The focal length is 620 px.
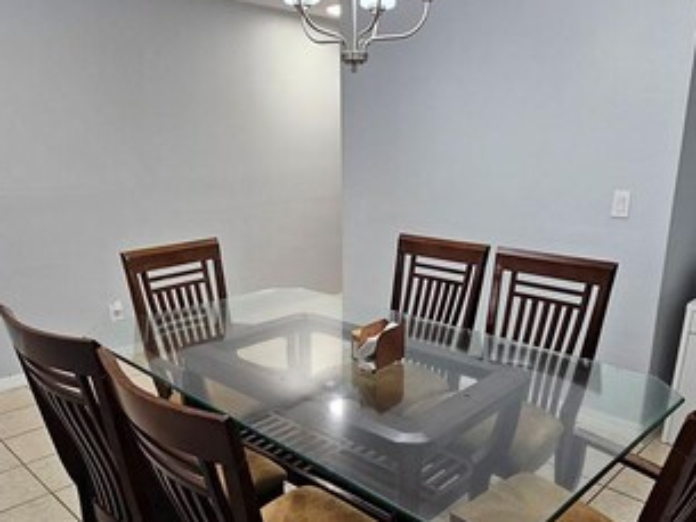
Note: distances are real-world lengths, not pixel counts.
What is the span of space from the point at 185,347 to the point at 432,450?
1119 mm

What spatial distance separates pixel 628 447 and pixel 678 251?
1.59m

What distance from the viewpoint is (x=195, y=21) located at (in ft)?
13.6

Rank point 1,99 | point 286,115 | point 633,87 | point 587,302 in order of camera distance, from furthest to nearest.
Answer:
point 286,115 → point 1,99 → point 633,87 → point 587,302

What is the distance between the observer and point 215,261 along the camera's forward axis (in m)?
2.87

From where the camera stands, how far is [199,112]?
4.26 meters

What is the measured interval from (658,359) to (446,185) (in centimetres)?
139

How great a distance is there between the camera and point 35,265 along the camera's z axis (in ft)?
11.8

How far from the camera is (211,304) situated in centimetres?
282

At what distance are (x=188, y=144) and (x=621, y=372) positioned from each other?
319 cm

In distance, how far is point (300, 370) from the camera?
206 cm

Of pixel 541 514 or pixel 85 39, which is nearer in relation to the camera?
pixel 541 514

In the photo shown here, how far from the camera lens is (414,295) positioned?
270 centimetres

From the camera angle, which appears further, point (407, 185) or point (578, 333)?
point (407, 185)

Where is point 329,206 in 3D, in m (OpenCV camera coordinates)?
(-0.17, -0.44, 5.28)

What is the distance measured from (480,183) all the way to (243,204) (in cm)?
198

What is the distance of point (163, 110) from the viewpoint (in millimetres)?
4059

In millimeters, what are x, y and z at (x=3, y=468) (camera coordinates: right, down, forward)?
(-1570, 952, 2693)

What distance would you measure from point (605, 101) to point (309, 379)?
1.87m

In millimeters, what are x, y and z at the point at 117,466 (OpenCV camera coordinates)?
(-576, 515, 1480)

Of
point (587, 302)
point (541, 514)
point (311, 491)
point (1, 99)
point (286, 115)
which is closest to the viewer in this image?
point (541, 514)

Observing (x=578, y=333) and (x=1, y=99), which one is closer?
(x=578, y=333)

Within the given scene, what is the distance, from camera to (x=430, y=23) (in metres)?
3.41
